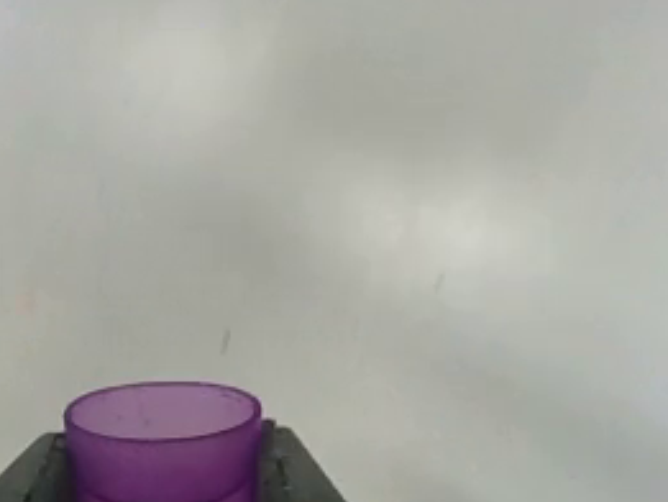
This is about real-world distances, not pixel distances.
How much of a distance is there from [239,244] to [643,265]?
98 millimetres

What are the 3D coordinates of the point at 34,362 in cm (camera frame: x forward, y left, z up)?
(27.4, 8.3, -3.1)

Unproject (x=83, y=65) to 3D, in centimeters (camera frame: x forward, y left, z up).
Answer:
(27.9, 7.0, 5.2)

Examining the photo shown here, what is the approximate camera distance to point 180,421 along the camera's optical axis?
0.141 metres

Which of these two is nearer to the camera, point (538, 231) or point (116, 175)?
point (538, 231)

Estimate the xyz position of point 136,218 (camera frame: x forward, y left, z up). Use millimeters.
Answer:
(271, 53, 9)

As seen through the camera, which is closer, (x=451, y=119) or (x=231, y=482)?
(x=231, y=482)

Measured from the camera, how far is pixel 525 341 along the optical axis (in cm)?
24.5

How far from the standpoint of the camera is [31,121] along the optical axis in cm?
28.1

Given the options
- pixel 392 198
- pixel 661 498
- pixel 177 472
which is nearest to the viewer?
pixel 177 472

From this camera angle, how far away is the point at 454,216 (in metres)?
0.252

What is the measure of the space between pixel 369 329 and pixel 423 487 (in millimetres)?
41

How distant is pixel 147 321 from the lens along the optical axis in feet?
0.878

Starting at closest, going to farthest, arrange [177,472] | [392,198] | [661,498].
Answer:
[177,472] < [661,498] < [392,198]

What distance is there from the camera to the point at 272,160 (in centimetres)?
26.4

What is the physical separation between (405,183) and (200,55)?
0.066 metres

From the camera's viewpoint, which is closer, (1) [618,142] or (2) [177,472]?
(2) [177,472]

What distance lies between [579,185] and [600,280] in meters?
0.023

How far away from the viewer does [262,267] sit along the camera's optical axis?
0.859 feet

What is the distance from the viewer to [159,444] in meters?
0.124

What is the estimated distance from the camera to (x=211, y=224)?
266mm

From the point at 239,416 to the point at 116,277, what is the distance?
13.6 centimetres

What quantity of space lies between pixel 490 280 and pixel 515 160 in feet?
0.096
